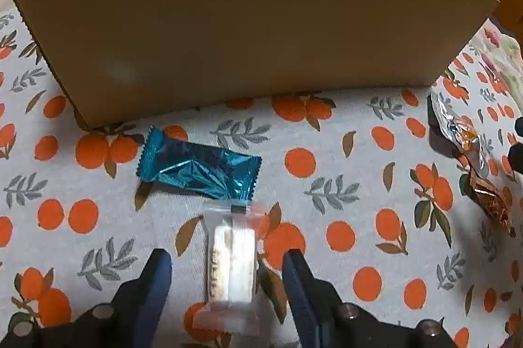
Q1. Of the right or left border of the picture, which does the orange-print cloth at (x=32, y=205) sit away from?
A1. right

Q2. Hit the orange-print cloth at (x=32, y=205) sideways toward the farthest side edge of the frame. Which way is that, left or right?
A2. right

